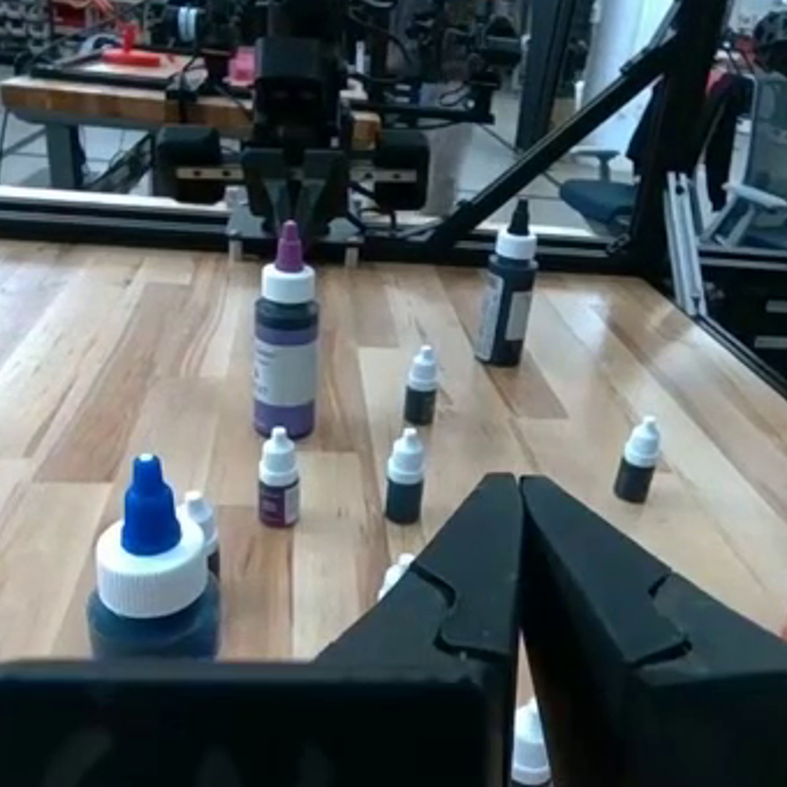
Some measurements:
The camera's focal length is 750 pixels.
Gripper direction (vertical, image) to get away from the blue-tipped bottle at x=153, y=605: up.
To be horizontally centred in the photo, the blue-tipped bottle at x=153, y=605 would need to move right.
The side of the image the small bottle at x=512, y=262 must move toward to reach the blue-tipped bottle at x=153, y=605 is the left.
